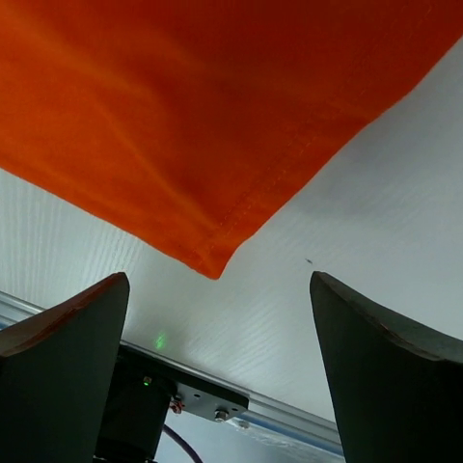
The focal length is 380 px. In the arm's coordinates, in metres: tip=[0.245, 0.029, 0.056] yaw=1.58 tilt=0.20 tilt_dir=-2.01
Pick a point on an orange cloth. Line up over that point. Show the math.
Orange cloth: at (177, 118)
Spot straight below the gripper: (233, 213)
Gap right in the picture ≈ -0.024 m
Gap up in the picture ≈ 0.046 m
Picture right, in the arm's axes = (cos(yaw), sin(yaw)) = (cos(1.58), sin(1.58)) = (-0.009, 1.000)
Picture up, in the arm's axes = (-sin(yaw), cos(yaw)) = (-1.000, -0.009)
Move = gap right × picture right + gap up × picture up = -0.024 × (-0.009, 1.000) + 0.046 × (-1.000, -0.009) = (-0.046, -0.024) m
New position = tip + move = (0.245, 0.029) + (-0.046, -0.024) = (0.199, 0.005) m
Distance to move = √((-0.046)² + (-0.024)²) = 0.052 m
Lined up before the move (within 0.02 m)? 0.052 ≥ 0.02, so no
